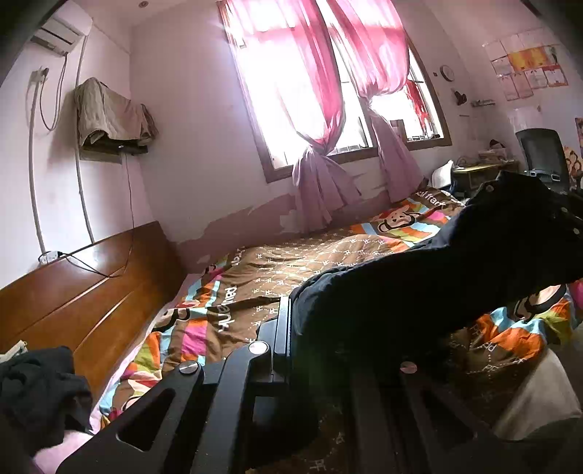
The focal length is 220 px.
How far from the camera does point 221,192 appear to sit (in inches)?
59.28

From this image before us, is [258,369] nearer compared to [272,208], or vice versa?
[258,369]

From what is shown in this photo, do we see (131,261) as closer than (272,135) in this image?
Yes

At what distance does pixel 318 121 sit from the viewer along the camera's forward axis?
139.2 cm

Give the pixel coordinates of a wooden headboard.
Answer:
(73, 292)

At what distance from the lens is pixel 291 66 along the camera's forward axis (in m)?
1.243

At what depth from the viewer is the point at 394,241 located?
0.896m

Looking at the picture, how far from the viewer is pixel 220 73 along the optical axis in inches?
49.68

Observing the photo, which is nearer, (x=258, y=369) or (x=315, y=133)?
(x=258, y=369)

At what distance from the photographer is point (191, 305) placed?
979mm

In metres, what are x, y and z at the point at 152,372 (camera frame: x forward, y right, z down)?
(0.531, -0.453, 0.412)

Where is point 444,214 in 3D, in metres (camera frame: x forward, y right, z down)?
(1.149, 0.946, -0.190)

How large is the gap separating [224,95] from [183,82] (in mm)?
387

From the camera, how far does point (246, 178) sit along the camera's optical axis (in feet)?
4.931

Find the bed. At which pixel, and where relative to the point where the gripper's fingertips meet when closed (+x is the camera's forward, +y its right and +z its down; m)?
[328,255], offset (0.865, 0.161, 0.013)

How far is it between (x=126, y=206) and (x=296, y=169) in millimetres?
1168

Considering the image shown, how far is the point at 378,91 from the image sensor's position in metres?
1.349

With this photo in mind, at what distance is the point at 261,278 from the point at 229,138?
1.053 metres

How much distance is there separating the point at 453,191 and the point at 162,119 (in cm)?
228.8

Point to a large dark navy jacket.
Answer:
[437,277]
